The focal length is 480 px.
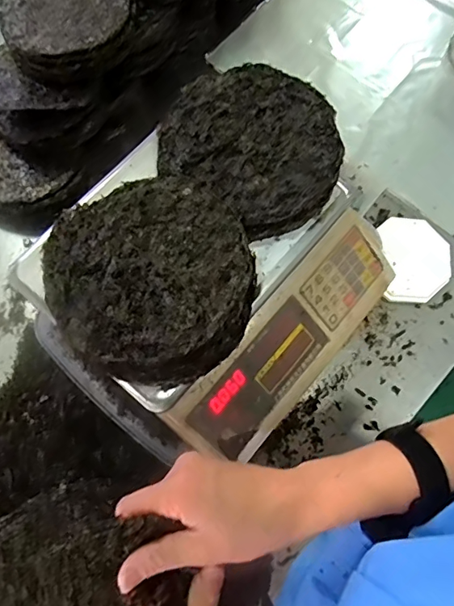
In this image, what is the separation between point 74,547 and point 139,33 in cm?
73.4

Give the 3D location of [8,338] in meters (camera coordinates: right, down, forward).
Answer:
(-0.354, 0.058, 0.786)

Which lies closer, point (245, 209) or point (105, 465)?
point (245, 209)

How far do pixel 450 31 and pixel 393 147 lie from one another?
31.0 centimetres

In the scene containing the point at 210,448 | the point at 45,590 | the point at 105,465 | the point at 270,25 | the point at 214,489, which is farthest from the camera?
the point at 270,25

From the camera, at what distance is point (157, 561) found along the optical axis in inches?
12.14

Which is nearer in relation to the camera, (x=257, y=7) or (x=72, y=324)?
(x=72, y=324)

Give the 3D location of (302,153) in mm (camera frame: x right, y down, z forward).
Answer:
(81, -162, 522)

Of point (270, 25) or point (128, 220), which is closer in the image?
point (128, 220)

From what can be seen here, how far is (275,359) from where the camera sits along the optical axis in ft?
1.788

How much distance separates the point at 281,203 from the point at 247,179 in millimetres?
46

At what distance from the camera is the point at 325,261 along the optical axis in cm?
55.9

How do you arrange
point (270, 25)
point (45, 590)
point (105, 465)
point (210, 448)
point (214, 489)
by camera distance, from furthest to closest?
point (270, 25) > point (105, 465) > point (210, 448) > point (45, 590) > point (214, 489)

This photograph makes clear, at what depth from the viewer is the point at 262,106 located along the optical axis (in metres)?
0.546

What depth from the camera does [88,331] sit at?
0.459m

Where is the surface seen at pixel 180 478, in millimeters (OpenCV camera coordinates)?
(-30, 113, 312)

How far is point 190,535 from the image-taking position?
0.312 m

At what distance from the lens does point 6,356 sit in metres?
0.778

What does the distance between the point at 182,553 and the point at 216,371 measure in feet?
0.731

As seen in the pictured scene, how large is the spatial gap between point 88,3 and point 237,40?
1.218 ft

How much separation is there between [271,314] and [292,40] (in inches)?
25.77

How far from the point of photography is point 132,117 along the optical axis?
955mm

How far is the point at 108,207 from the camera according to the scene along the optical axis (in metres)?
0.507
